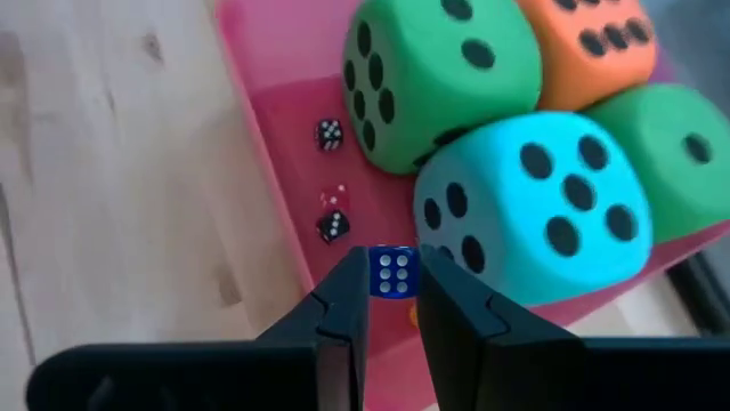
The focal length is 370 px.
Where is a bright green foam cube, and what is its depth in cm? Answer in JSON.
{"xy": [441, 69], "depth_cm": 15.6}
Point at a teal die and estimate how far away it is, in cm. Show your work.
Position in the image: (530, 209)
Edges: (503, 120), (556, 301)
Size in the image = √((556 − 503)² + (301 − 120)²) = 189 px
Real size ≈ 7.8 cm
Depth = focal length × real size ÷ size in the image = 370 × 7.8 ÷ 189 = 15.3 cm
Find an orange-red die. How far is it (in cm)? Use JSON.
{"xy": [594, 33], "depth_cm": 19.1}
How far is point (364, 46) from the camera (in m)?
0.184
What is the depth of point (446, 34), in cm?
16.3
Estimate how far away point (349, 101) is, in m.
0.217
